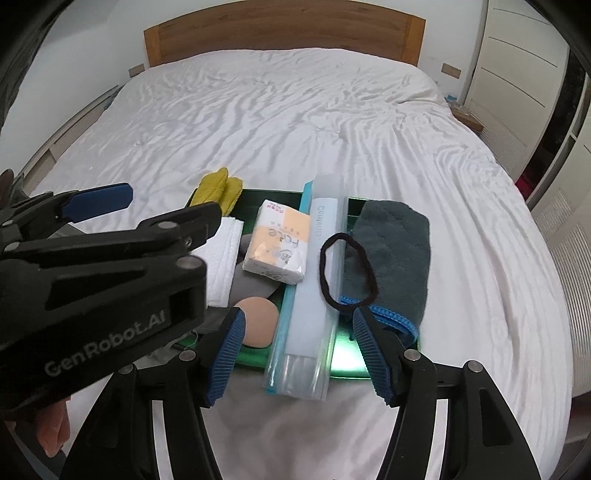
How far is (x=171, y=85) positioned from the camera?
24.63 inches

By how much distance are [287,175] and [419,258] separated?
0.822ft

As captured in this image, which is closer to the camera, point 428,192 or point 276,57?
point 428,192

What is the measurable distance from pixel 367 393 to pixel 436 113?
888mm

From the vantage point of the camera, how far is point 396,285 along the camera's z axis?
0.202 metres

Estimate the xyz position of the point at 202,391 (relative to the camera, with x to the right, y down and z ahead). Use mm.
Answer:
(-32, 46, 60)

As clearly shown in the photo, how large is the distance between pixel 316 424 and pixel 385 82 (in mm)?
982

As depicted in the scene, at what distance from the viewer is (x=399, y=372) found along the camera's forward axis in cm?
6.7

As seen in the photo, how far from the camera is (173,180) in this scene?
36.4 centimetres

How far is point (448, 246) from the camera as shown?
0.286 m

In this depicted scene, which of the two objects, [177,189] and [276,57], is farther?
[276,57]

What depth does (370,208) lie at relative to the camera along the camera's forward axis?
25.4cm

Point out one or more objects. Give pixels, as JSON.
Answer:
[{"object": "clear zip pouch", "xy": [310, 314]}]

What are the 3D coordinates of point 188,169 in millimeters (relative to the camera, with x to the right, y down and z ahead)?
(-213, -160, 382)

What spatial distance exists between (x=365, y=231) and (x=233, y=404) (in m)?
0.238

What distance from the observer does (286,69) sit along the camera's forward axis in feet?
2.283

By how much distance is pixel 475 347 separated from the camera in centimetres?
20.5

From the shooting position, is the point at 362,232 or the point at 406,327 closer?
the point at 406,327
